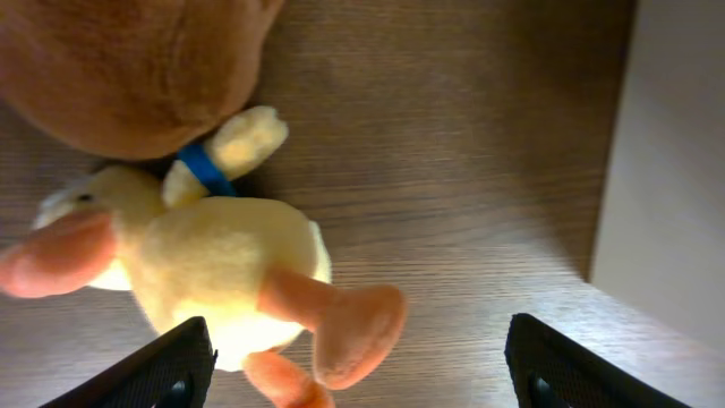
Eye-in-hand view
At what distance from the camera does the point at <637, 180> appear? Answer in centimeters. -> The point at <637, 180> sits about 17.7 cm away.
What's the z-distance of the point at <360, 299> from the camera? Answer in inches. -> The point at <360, 299> sits about 4.2 in away.
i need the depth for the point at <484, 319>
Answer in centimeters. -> 20.7 cm, roughly.
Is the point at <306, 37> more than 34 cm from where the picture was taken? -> no
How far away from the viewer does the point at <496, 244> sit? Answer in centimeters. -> I'd say 20.1 cm.
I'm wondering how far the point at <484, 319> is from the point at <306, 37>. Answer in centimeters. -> About 17.6 cm.
